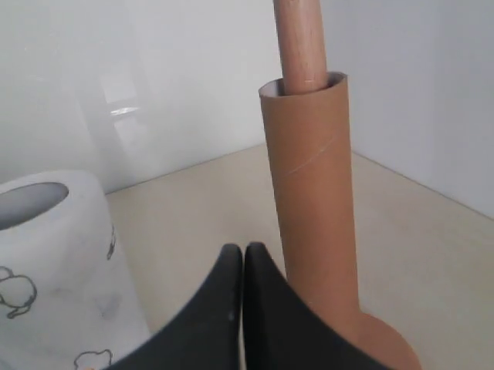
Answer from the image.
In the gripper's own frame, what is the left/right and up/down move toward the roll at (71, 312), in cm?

Left 8.4 cm, down 6.0 cm.

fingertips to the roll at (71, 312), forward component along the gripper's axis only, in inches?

2.0 in.

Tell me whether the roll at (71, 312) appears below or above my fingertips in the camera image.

Below.

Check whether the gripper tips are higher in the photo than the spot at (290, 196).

No.

